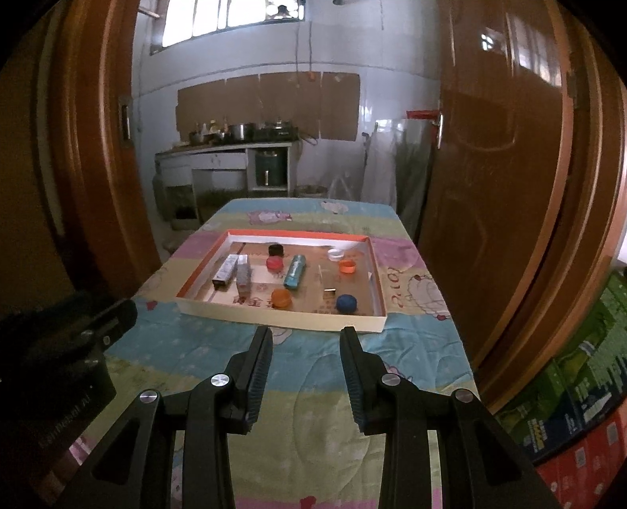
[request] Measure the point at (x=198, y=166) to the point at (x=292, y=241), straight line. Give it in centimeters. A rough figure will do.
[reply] 167 cm
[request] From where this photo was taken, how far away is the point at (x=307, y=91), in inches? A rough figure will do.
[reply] 73 in
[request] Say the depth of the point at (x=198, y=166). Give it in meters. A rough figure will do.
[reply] 1.74 m
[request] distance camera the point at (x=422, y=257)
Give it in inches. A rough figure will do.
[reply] 46 in
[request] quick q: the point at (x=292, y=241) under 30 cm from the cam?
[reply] no
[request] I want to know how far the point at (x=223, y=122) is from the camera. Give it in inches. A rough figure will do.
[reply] 79 in
